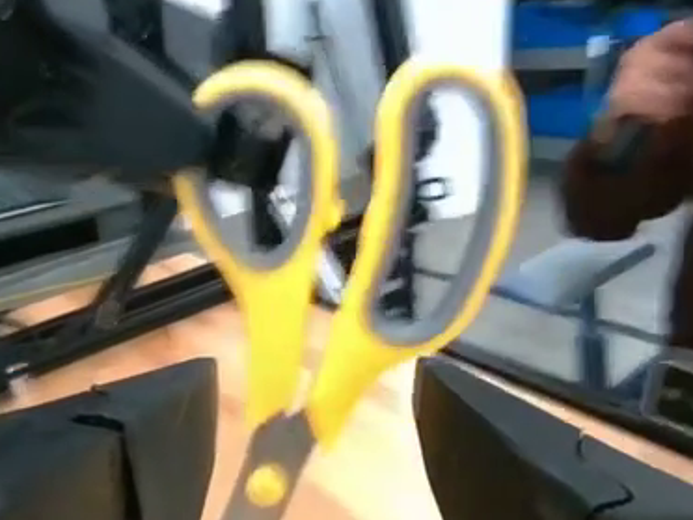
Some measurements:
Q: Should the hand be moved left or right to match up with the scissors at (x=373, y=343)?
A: right
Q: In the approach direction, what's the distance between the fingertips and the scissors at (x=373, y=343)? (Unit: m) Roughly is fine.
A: 0.04m
